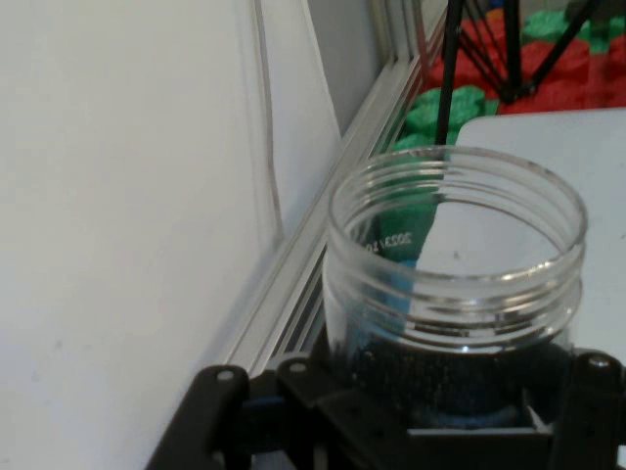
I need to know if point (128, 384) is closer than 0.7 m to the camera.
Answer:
Yep.
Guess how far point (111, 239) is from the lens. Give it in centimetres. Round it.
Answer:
Roughly 52 cm.
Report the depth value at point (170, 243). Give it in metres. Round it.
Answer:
Somewhere near 0.59 m.
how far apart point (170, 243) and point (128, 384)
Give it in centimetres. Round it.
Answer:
Roughly 14 cm in a straight line.
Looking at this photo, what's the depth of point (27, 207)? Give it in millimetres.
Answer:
443 mm from the camera.
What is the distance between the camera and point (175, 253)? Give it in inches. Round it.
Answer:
24 in or so.
